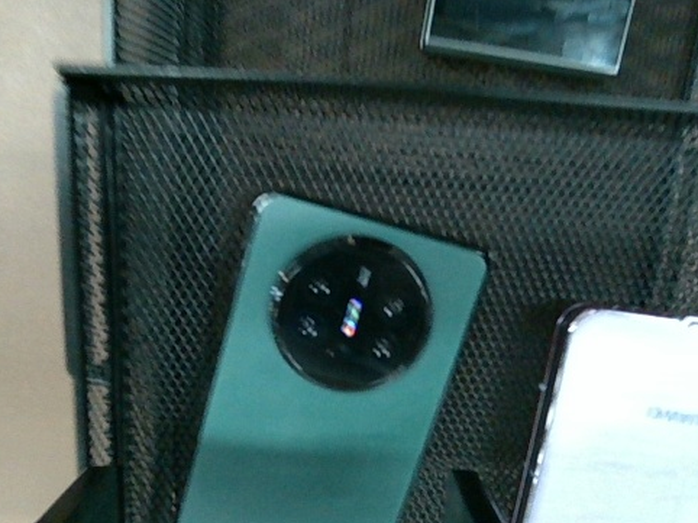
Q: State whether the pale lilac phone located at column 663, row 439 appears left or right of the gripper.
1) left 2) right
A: 2
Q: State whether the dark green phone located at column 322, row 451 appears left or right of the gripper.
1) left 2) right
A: 2
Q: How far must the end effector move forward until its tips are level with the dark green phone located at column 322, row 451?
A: 1.5 cm
